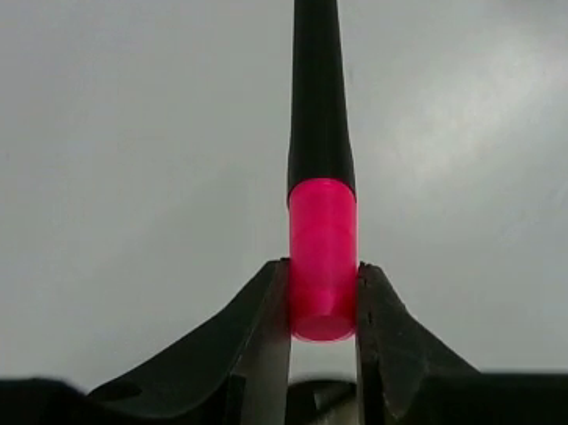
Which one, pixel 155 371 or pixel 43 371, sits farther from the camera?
pixel 43 371

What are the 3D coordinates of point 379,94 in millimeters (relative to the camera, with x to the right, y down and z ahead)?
(69, -85, 435)

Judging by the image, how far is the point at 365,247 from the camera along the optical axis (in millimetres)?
430

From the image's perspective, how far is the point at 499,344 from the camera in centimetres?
42.3

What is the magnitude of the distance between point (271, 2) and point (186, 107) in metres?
0.097

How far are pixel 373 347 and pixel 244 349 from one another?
19 millimetres

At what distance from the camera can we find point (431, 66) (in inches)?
17.08

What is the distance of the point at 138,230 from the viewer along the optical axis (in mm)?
438

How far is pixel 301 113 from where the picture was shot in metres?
0.160

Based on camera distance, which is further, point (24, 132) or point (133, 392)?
point (24, 132)

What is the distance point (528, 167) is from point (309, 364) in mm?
209

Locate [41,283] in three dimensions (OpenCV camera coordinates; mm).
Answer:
(-165, 49, 439)

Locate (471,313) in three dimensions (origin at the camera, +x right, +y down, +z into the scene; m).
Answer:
(0.133, 0.072, 0.425)

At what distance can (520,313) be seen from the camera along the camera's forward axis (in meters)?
0.424

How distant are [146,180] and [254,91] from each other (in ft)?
0.321

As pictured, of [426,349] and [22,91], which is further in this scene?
[22,91]

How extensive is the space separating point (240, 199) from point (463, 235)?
0.527 feet

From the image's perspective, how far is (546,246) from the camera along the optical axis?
42.5 cm

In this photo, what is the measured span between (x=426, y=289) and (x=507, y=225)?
0.246 ft

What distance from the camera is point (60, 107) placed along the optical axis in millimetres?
444

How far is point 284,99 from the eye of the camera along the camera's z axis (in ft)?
1.435
